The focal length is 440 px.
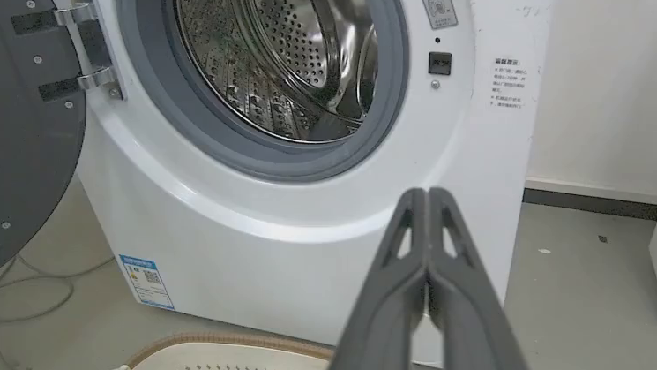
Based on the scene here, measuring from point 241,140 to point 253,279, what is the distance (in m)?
0.20

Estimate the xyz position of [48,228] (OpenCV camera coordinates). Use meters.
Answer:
(-0.623, 0.097, 1.117)

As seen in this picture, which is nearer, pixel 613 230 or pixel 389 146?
pixel 389 146

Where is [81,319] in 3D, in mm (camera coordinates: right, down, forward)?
(-425, 235, 857)

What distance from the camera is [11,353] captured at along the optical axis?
2.656 ft

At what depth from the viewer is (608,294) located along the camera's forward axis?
2.378 ft

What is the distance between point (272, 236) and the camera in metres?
0.60

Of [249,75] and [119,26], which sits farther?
[249,75]

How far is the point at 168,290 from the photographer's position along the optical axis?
758mm

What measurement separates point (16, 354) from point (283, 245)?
1.734 ft

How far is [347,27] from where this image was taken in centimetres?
81.2

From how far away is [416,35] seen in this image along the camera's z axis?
1.329 ft

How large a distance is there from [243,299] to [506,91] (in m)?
0.50

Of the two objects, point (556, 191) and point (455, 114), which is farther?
point (556, 191)

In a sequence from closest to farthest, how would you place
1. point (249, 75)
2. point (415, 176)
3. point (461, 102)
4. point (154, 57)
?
point (461, 102)
point (415, 176)
point (154, 57)
point (249, 75)

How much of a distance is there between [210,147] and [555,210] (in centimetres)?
77.6

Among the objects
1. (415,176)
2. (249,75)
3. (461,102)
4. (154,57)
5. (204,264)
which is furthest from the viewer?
(249,75)

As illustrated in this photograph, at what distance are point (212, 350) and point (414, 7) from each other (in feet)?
1.55

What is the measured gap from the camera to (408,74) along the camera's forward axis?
0.43 m

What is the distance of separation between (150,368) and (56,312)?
0.40 m

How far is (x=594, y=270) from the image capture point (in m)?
0.78

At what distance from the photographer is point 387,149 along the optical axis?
0.48 meters

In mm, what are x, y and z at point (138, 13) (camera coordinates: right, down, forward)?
(-207, -190, 525)
